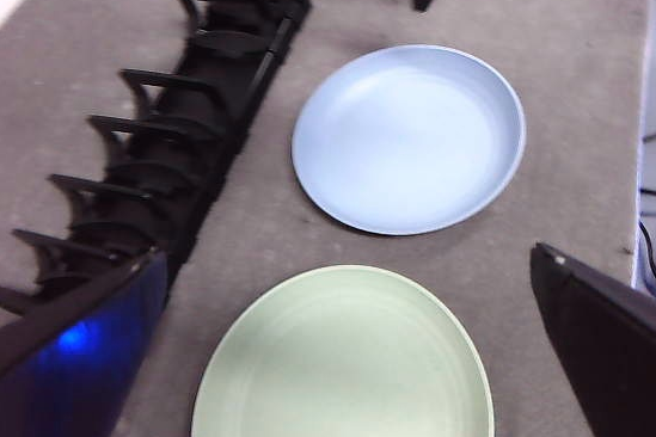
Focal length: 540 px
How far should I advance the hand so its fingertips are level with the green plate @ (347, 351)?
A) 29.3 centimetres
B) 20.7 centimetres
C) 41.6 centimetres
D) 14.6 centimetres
B
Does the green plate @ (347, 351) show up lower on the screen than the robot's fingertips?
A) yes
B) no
A
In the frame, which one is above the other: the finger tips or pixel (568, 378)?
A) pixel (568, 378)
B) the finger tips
B
